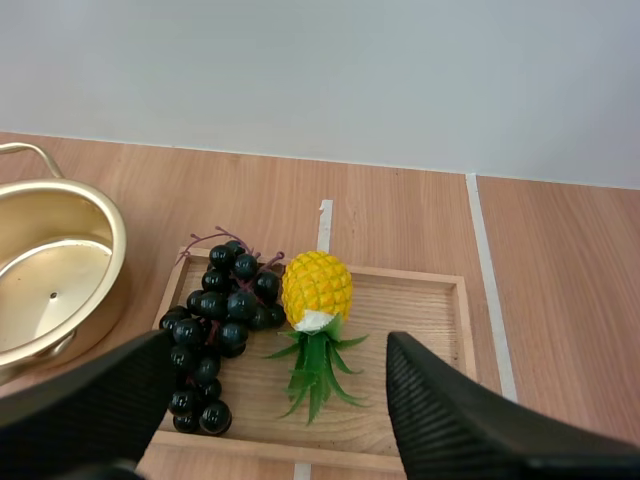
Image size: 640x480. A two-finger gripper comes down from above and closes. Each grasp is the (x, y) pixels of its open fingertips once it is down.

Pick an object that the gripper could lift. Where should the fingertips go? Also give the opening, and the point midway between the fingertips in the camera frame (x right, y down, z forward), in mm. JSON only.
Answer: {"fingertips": [[266, 291], [358, 331]], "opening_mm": 80, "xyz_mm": [-9, 53, 305]}

